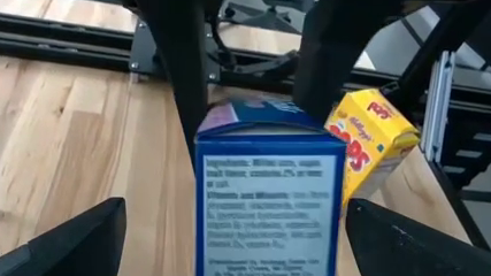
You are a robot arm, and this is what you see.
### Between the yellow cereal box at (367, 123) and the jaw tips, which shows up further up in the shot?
The yellow cereal box at (367, 123)

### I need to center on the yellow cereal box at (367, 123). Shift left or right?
Right

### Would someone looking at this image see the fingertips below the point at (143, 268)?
No

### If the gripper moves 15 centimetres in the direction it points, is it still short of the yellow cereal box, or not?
Yes

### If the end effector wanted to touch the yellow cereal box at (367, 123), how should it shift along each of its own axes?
Right 14.6 centimetres, down 4.3 centimetres, forward 25.5 centimetres

